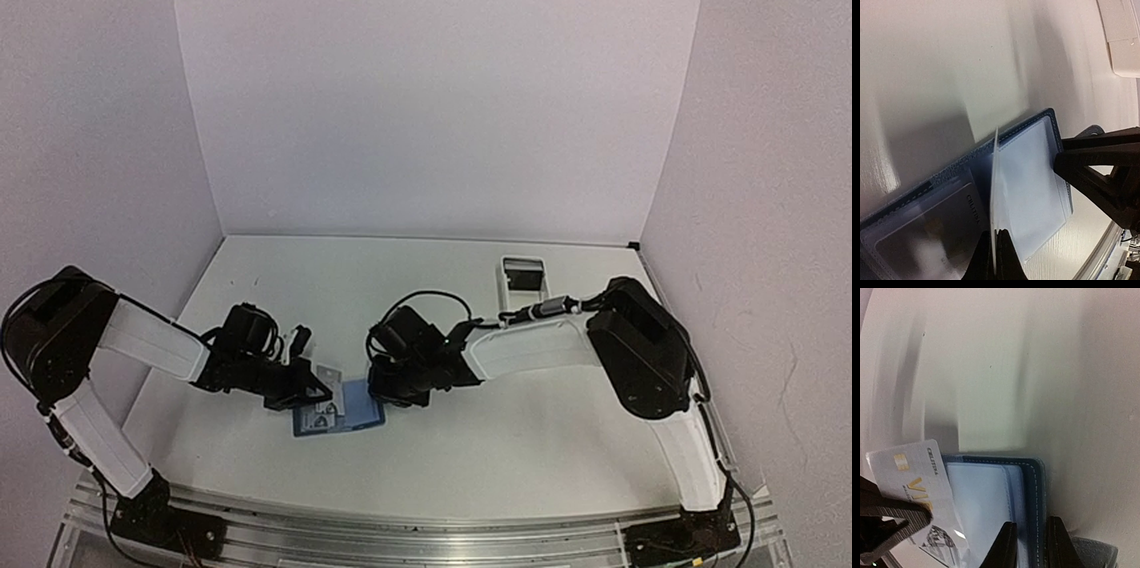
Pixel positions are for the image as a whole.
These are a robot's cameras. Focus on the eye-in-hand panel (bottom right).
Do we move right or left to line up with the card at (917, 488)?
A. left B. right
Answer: A
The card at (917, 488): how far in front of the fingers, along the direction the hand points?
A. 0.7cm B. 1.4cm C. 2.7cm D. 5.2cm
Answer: C
